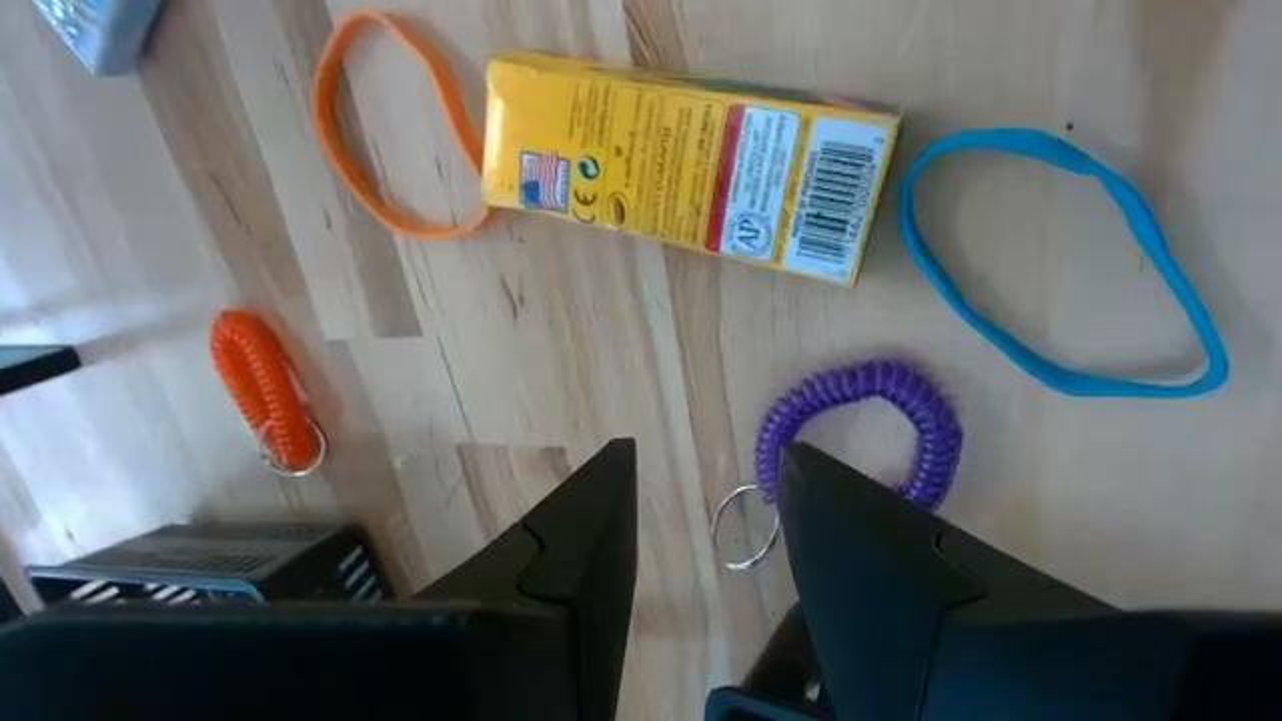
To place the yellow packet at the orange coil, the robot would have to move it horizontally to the left in the image.
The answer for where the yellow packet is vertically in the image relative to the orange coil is up.
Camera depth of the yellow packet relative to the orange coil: closer.
